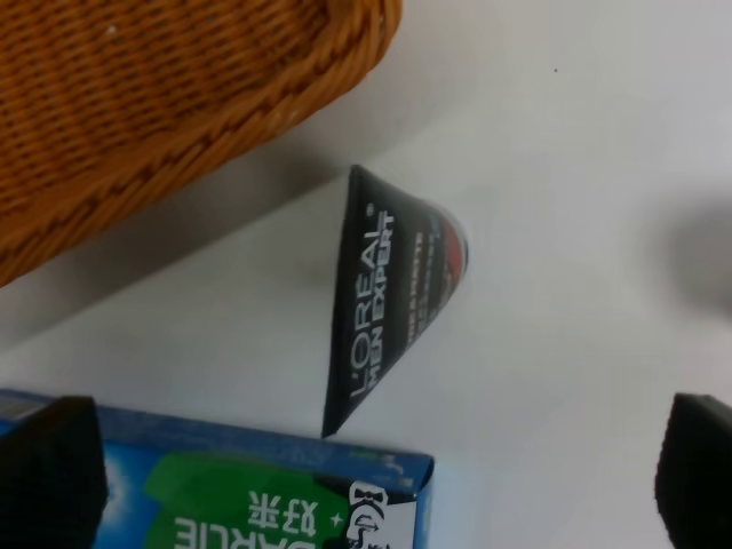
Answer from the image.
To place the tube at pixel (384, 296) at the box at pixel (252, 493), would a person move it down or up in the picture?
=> down
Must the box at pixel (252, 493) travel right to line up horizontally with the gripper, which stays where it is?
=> yes
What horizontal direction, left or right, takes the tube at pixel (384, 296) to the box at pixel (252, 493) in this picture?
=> left
